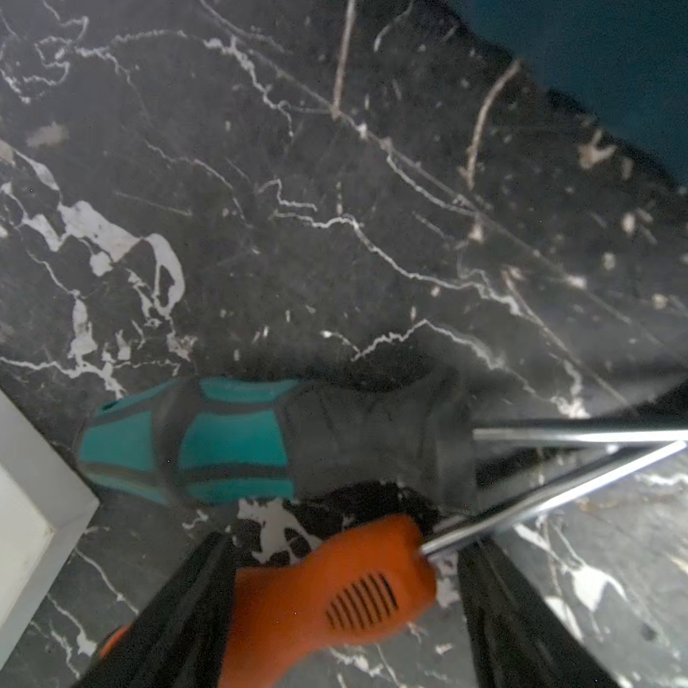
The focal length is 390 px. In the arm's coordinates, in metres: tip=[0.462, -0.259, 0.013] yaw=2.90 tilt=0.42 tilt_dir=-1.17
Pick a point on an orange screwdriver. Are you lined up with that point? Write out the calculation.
Orange screwdriver: at (334, 596)
Where the gripper would land: (349, 554)
Gap right in the picture ≈ 0.001 m
Gap up in the picture ≈ 0.003 m
Picture right, in the arm's axes = (cos(yaw), sin(yaw)) = (cos(2.90), sin(2.90)) = (-0.971, 0.239)
Picture up, in the arm's axes = (-sin(yaw), cos(yaw)) = (-0.239, -0.971)
Move = gap right × picture right + gap up × picture up = 0.001 × (-0.971, 0.239) + 0.003 × (-0.239, -0.971) = (-0.002, -0.003) m
Goal = tip + move = (0.462, -0.259) + (-0.002, -0.003) = (0.460, -0.262) m
Distance to move = √((-0.002)² + (-0.003)²) = 0.004 m
Lined up (within 0.02 m)? 0.004 < 0.02, so yes
